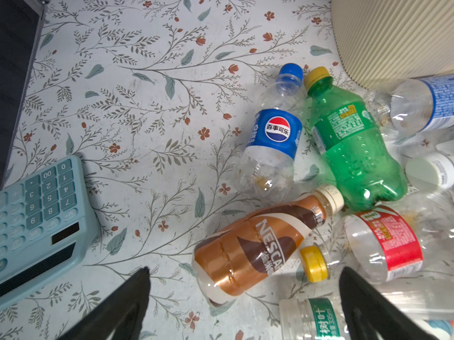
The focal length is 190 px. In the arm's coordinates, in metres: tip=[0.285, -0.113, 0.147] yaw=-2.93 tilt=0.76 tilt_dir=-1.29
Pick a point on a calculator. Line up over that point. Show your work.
Calculator: at (43, 229)
Spot straight below the gripper: (247, 259)
Offset right in the picture ≈ -0.239 m
Offset up in the picture ≈ 0.026 m
Picture right, in the arm's axes = (cos(yaw), sin(yaw)) = (cos(-2.93), sin(-2.93)) = (-0.978, -0.210)
Picture up, in the arm's axes = (-sin(yaw), cos(yaw)) = (0.210, -0.978)
Move = offset right * picture right + offset up * picture up = -0.239 * (-0.978, -0.210) + 0.026 * (0.210, -0.978) = (0.239, 0.025) m
Goal = tip + move = (0.285, -0.113) + (0.239, 0.025) = (0.524, -0.088) m
Distance to move = sqrt(0.239^2 + 0.025^2) = 0.240 m
Lined up already (within 0.02 m)? 0.240 >= 0.02, so no
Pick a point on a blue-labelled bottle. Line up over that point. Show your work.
Blue-labelled bottle: at (265, 170)
Spot straight below the gripper: (247, 259)
Offset right in the picture ≈ 0.018 m
Offset up in the picture ≈ 0.075 m
Picture right, in the arm's axes = (cos(yaw), sin(yaw)) = (cos(-2.93), sin(-2.93)) = (-0.978, -0.210)
Picture up, in the arm's axes = (-sin(yaw), cos(yaw)) = (0.210, -0.978)
Move = offset right * picture right + offset up * picture up = 0.018 * (-0.978, -0.210) + 0.075 * (0.210, -0.978) = (-0.002, -0.077) m
Goal = tip + move = (0.285, -0.113) + (-0.002, -0.077) = (0.283, -0.190) m
Distance to move = sqrt((-0.002)^2 + (-0.077)^2) = 0.077 m
Lined up already (within 0.02 m)? 0.077 >= 0.02, so no
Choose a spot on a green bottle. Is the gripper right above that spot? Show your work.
Green bottle: at (371, 180)
Spot straight below the gripper: (247, 259)
Offset right in the picture ≈ 0.118 m
Offset up in the picture ≈ 0.066 m
Picture right, in the arm's axes = (cos(yaw), sin(yaw)) = (cos(-2.93), sin(-2.93)) = (-0.978, -0.210)
Picture up, in the arm's axes = (-sin(yaw), cos(yaw)) = (0.210, -0.978)
Move = offset right * picture right + offset up * picture up = 0.118 * (-0.978, -0.210) + 0.066 * (0.210, -0.978) = (-0.102, -0.089) m
Goal = tip + move = (0.285, -0.113) + (-0.102, -0.089) = (0.183, -0.202) m
Distance to move = sqrt((-0.102)^2 + (-0.089)^2) = 0.135 m
Lined up (within 0.02 m)? 0.135 >= 0.02, so no
